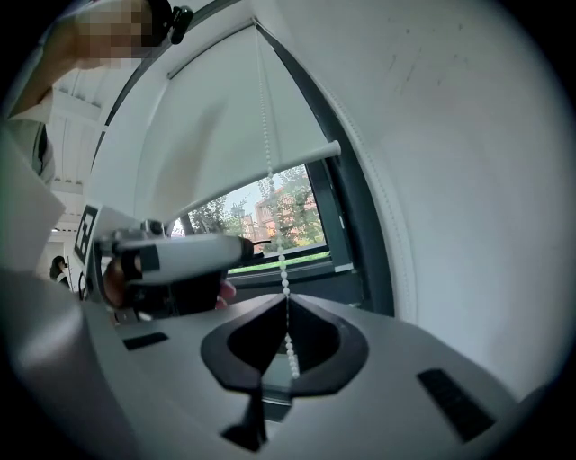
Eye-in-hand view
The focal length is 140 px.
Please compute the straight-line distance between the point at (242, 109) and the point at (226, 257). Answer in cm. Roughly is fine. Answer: 34 cm
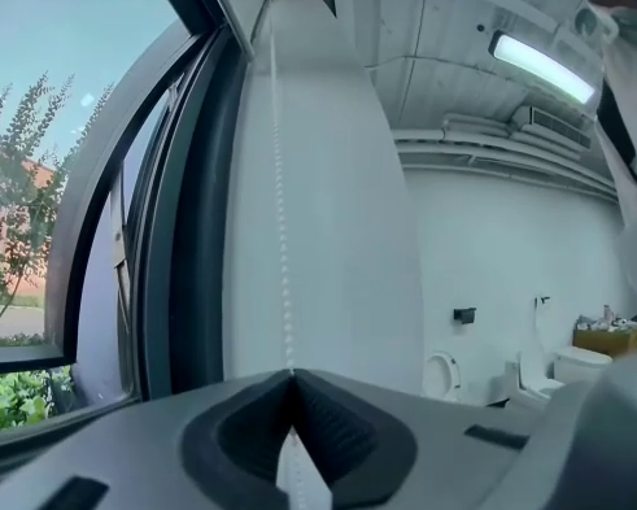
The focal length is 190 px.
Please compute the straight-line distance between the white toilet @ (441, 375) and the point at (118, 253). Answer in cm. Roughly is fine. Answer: 184 cm
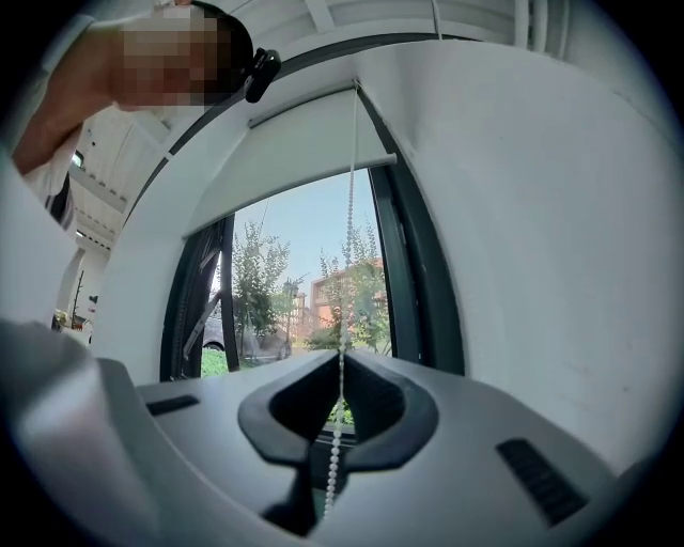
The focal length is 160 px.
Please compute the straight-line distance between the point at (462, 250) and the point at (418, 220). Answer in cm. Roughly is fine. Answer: 11 cm
